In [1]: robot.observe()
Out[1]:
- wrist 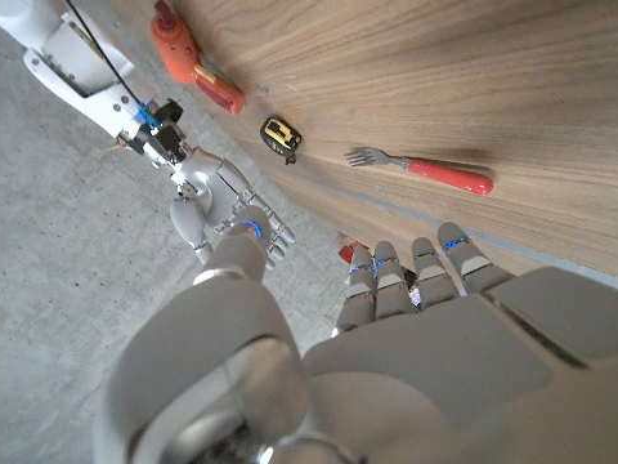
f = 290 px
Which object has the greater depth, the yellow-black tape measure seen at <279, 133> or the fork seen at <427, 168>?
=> the yellow-black tape measure
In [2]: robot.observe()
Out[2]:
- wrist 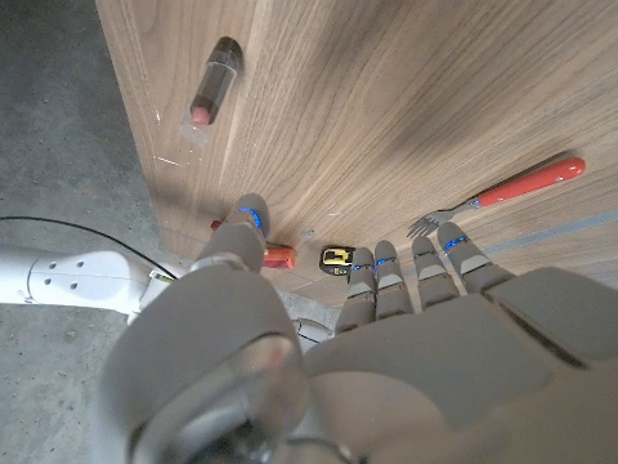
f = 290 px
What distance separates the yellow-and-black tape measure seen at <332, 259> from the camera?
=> approximately 48.4 cm
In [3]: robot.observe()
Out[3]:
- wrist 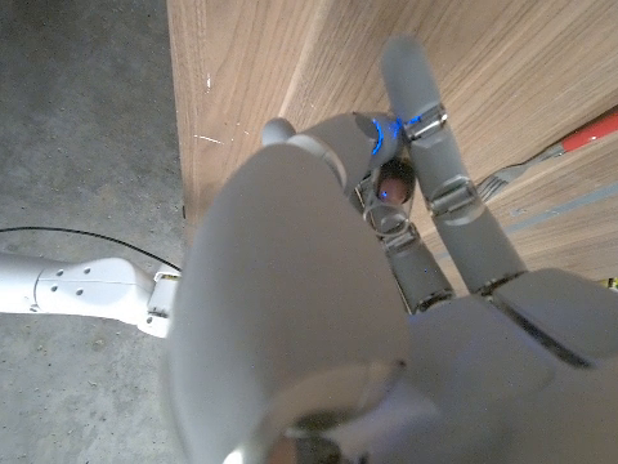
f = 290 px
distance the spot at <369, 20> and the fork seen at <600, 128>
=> approximately 21.0 cm
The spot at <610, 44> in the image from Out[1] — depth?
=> approximately 12.6 cm
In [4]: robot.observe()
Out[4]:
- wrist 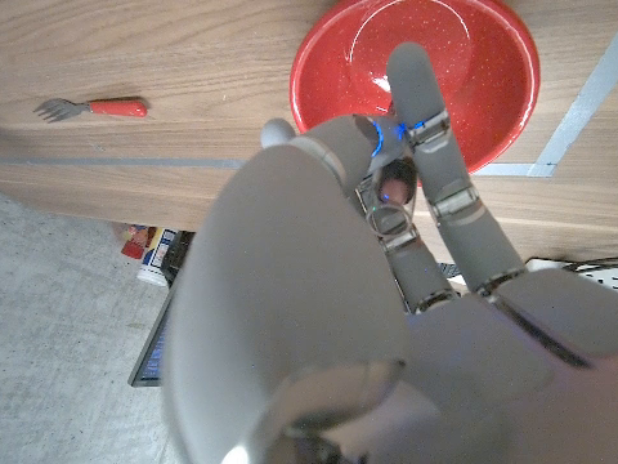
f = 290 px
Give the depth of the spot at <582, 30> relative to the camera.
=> approximately 18.0 cm
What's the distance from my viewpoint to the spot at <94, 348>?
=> approximately 111.5 cm
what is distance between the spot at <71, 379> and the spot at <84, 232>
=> approximately 49.5 cm
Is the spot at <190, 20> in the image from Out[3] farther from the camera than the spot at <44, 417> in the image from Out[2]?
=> no
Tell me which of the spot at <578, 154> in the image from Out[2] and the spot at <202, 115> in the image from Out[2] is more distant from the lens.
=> the spot at <578, 154> in the image from Out[2]
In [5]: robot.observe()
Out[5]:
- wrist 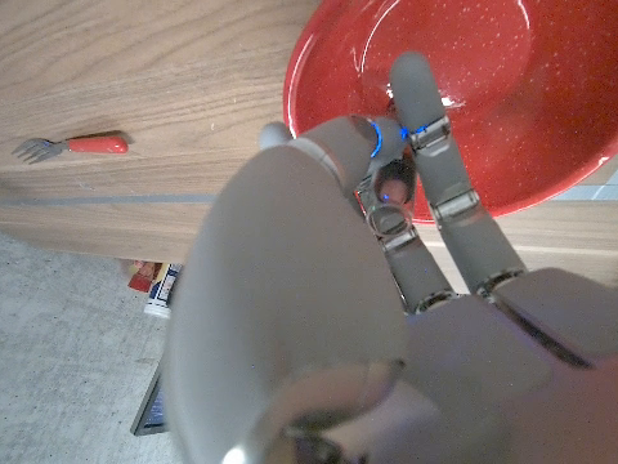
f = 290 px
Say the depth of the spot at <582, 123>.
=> approximately 13.8 cm
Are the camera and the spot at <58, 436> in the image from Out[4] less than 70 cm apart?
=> no
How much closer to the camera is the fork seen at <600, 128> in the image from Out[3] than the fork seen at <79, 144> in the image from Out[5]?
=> 8.2 cm
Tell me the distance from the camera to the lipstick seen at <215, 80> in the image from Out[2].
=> approximately 19.6 cm
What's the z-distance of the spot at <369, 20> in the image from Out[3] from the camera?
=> approximately 21.4 cm
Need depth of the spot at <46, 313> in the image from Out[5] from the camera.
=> approximately 91.0 cm
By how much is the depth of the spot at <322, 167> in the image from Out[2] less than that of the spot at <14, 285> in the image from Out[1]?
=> 42.9 cm
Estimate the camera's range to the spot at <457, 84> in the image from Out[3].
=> approximately 24.1 cm
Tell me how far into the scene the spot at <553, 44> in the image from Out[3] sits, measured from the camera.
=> approximately 20.2 cm
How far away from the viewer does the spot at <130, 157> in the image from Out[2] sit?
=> approximately 86.9 cm
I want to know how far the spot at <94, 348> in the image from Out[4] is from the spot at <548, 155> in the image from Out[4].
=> approximately 143.9 cm
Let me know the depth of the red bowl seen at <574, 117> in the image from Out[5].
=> approximately 14.2 cm
